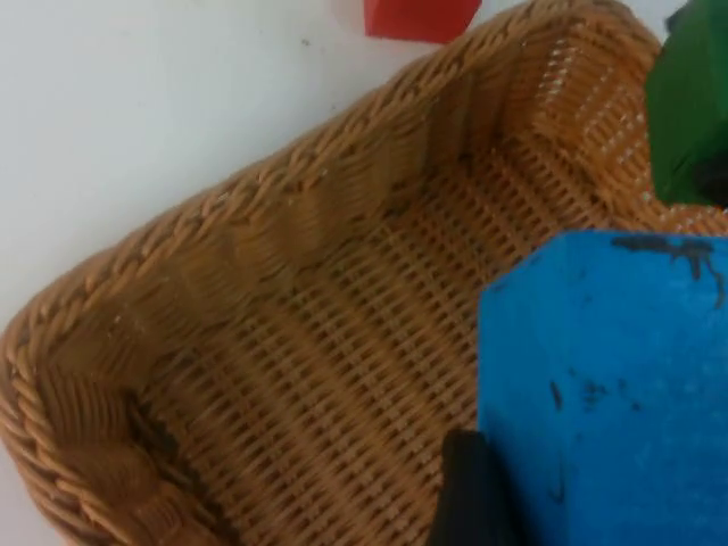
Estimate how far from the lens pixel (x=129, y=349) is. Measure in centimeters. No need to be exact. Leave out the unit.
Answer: 25
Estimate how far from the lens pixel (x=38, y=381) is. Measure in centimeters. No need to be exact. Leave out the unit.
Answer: 21
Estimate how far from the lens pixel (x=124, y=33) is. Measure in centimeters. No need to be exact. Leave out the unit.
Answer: 32
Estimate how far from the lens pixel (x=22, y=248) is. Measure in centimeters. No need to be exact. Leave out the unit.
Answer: 28
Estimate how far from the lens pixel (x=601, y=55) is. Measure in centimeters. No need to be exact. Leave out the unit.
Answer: 30
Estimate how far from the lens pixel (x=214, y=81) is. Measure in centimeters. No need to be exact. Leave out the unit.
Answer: 32
